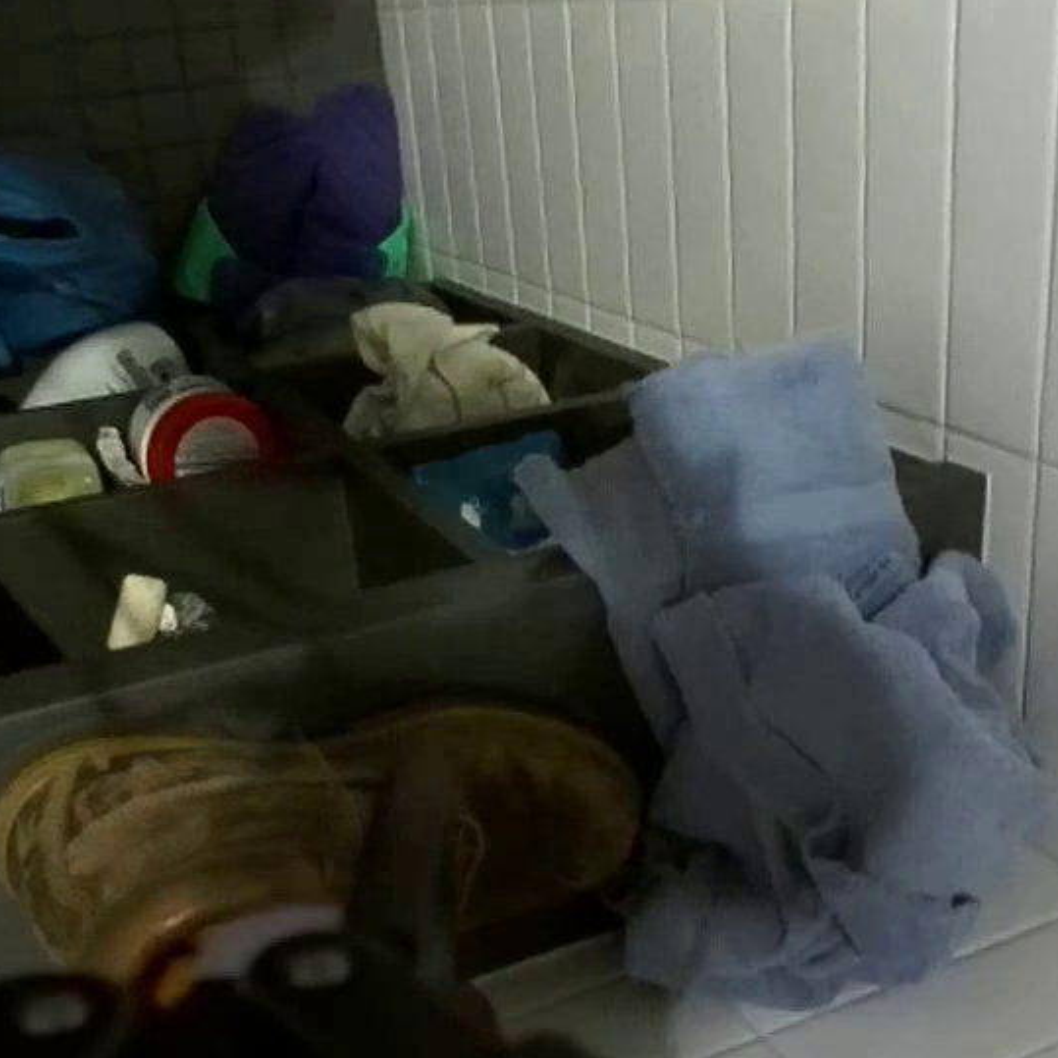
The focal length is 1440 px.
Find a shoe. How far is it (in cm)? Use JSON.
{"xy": [161, 837], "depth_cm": 52.1}
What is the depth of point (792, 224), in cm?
86.8
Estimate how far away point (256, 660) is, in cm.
62.5
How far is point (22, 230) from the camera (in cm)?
116.8
